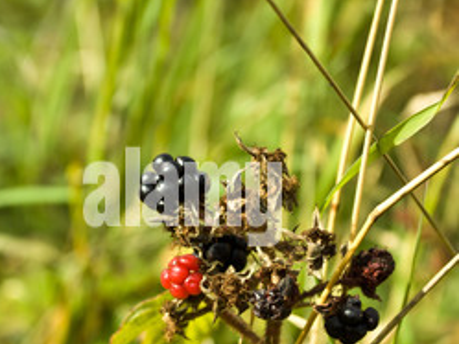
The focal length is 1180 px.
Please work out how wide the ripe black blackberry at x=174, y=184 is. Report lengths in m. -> The estimated width of the ripe black blackberry at x=174, y=184 is 0.017 meters.
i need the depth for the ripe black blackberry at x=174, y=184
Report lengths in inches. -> Seen from the camera, the ripe black blackberry at x=174, y=184 lies at a depth of 11.2 inches.
